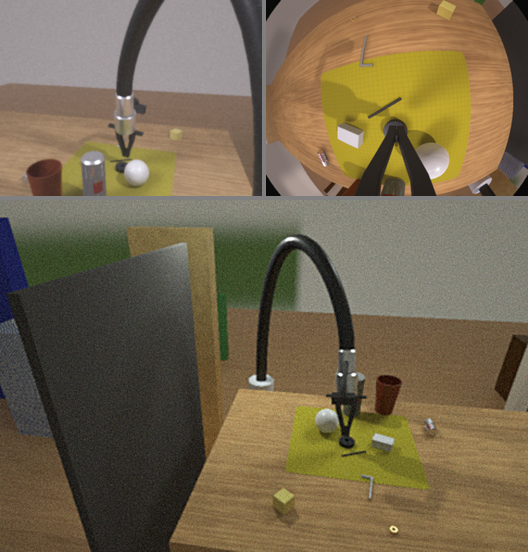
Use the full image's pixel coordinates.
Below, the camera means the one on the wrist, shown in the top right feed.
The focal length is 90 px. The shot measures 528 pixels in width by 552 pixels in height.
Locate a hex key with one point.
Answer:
(362, 56)

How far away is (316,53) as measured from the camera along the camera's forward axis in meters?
0.188

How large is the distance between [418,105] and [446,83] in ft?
0.217

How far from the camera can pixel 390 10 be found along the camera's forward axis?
158 millimetres

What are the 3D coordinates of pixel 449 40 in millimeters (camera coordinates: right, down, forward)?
(109, -119, 147)

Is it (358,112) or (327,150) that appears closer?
(358,112)

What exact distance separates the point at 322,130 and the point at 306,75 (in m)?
0.185

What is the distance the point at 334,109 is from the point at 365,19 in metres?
0.228

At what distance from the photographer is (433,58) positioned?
15.3 cm

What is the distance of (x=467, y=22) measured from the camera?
5.32 inches

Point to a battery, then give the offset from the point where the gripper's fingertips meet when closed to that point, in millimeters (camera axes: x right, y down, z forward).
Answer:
(323, 157), offset (-219, 135, 53)

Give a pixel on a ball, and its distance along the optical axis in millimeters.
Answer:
(433,158), 104 millimeters

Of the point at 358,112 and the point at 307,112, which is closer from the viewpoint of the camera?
the point at 358,112

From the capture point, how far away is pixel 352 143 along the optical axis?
0.155 m

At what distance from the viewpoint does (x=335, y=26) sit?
17.7 centimetres

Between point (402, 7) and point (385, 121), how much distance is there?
0.878 ft

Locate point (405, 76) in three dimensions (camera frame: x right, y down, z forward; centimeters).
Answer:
(1.5, -3.7, 16.1)

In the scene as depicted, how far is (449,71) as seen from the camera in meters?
0.150

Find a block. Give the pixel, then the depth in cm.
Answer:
(350,134), 15.4 cm

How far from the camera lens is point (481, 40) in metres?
0.134
